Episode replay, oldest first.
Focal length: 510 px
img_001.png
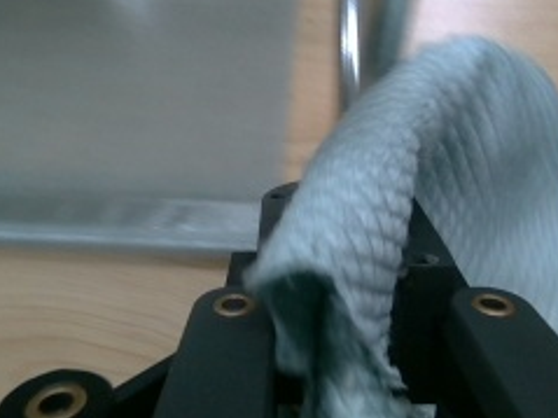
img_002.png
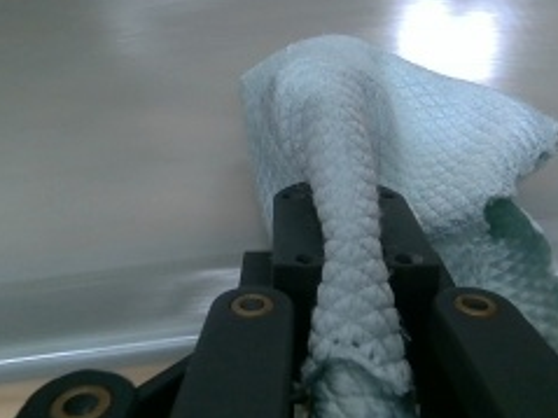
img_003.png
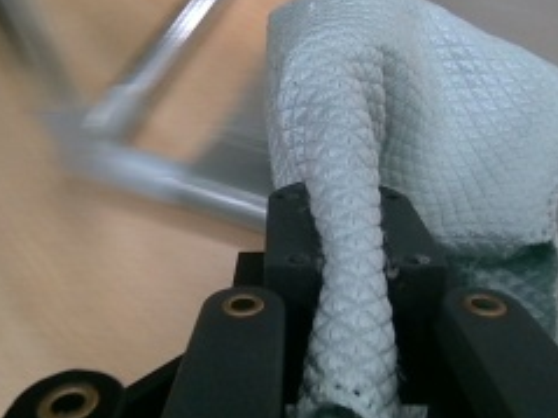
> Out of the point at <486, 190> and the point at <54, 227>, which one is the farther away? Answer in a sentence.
Of the point at <486, 190> and the point at <54, 227>, the one sitting further away is the point at <54, 227>.
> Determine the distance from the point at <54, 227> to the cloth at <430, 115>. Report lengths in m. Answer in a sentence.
Going straight from the point at <54, 227> to the cloth at <430, 115> covers 0.095 m.
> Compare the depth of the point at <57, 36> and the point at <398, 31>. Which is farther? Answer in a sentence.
From the camera's viewpoint, the farther of the point at <57, 36> and the point at <398, 31> is the point at <57, 36>.
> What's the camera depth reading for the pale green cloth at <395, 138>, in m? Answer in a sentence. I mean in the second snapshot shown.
The image puts the pale green cloth at <395, 138> at a depth of 0.110 m.
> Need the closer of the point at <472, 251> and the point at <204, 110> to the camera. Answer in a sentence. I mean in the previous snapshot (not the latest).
Comparing the point at <472, 251> and the point at <204, 110>, the smaller distance from the camera belongs to the point at <472, 251>.
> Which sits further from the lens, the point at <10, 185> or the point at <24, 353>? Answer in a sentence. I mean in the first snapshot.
When the point at <24, 353> and the point at <10, 185> are compared by camera distance, the farther is the point at <10, 185>.
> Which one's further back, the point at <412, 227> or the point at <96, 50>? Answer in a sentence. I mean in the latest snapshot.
Of the point at <412, 227> and the point at <96, 50>, the one farther from the camera is the point at <96, 50>.
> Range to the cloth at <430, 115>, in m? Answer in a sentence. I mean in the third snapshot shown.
Measured from the camera, the cloth at <430, 115> is 0.101 m away.
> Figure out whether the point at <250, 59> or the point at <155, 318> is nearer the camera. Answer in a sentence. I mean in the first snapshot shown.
Between the point at <250, 59> and the point at <155, 318>, the nearer to the camera turns out to be the point at <155, 318>.
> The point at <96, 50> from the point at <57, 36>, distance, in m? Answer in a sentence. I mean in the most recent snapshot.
The Euclidean distance from the point at <96, 50> to the point at <57, 36> measures 0.017 m.
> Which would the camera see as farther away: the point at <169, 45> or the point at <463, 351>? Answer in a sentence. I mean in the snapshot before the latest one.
Of the point at <169, 45> and the point at <463, 351>, the one sitting further away is the point at <169, 45>.
